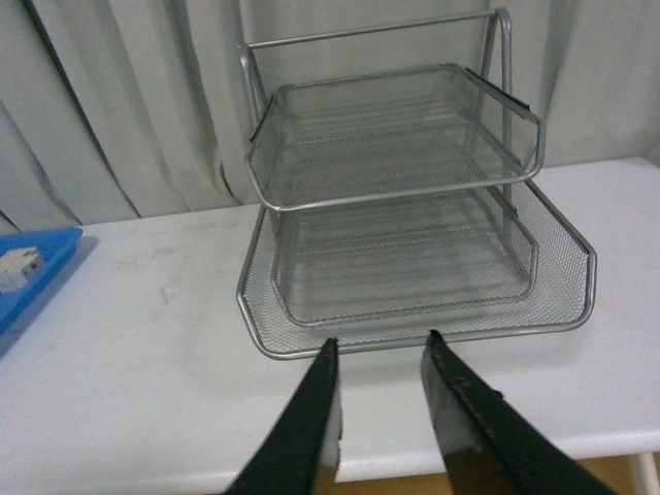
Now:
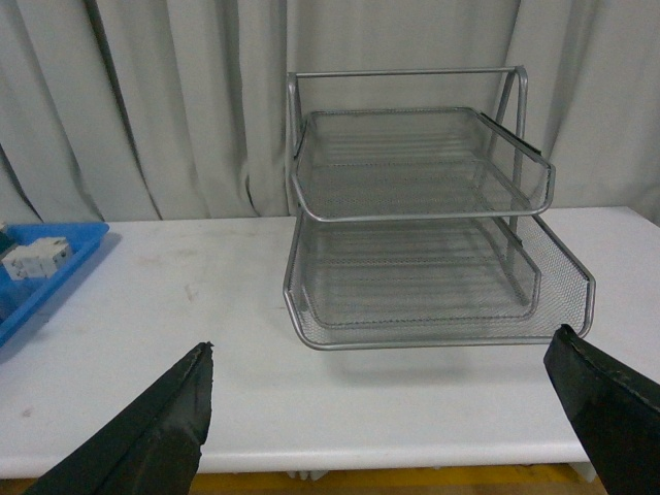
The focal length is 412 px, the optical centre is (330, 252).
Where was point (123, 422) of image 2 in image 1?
on the gripper
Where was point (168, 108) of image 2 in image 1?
[125, 99]
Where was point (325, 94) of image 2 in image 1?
[292, 65]
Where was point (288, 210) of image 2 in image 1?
hidden
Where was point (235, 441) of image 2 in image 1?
[205, 460]
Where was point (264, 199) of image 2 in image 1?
[242, 186]
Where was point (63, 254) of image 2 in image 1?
[33, 265]
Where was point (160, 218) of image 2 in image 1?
[138, 216]
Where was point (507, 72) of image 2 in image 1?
[489, 17]
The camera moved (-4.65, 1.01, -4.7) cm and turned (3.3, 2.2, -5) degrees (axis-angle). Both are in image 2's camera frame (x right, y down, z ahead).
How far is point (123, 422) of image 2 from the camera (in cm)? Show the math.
Match in image 1: it moves with the camera, so can't triangulate
Depth by eye ≈ 7.0 cm
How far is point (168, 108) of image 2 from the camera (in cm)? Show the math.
Match in image 1: (125, 99)
Lens distortion: small
With the camera's turn undone = (125, 99) rotated by (-3.3, -2.2, 5) degrees = (123, 105)
Parallax in x = 123 - 168 = -45 px
Pixels from centre = 123 - 330 = -207 px
Depth = (focal length * move right - pixels from centre * move ahead) / parallax = (412 * (-4.65) - (-207) * (-4.7)) / (-45) = (-1915.8 - 972.9) / (-45) = -2888.7 / (-45) = 64.2 cm
